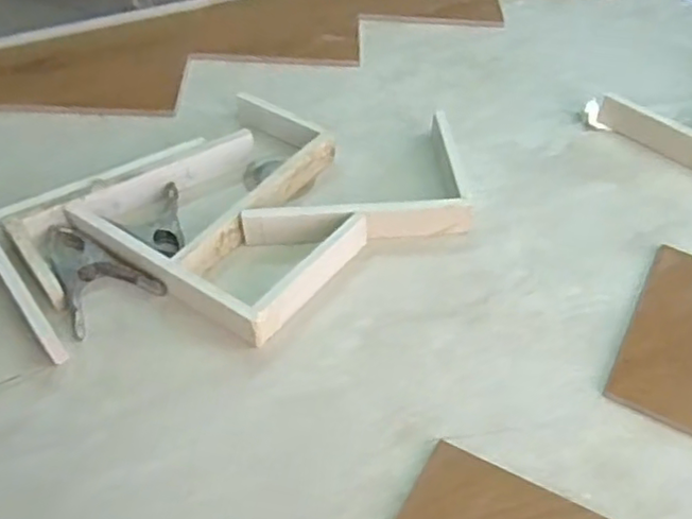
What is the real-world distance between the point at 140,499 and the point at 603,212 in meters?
0.73

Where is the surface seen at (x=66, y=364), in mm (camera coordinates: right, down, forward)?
(-301, 119, 760)

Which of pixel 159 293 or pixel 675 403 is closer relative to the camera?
pixel 675 403

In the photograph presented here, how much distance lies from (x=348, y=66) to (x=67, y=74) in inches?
17.95

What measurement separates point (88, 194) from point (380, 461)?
508mm

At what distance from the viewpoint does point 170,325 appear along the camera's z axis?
2.616 feet

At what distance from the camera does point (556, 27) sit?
1.30 metres

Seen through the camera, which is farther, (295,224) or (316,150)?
(316,150)

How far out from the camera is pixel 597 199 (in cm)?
97.7

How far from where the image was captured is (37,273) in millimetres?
817

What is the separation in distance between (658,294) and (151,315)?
636mm

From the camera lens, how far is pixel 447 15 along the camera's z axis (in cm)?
131.8

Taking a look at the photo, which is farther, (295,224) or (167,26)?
(167,26)

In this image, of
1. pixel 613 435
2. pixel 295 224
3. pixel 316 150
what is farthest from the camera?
pixel 316 150

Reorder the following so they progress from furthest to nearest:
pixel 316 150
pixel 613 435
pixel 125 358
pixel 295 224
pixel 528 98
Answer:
pixel 528 98, pixel 316 150, pixel 295 224, pixel 125 358, pixel 613 435

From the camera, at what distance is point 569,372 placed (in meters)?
0.74

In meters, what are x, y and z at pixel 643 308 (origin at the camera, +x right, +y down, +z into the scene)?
(0.385, 0.062, 0.799)

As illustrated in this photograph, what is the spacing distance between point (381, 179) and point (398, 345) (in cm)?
32.0

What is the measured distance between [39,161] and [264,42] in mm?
424

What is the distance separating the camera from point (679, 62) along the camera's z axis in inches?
49.05

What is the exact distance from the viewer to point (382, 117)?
1.09 metres

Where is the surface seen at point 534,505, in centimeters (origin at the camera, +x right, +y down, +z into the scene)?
(19.4, 25.4, 63.2)

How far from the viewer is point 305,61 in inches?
46.67
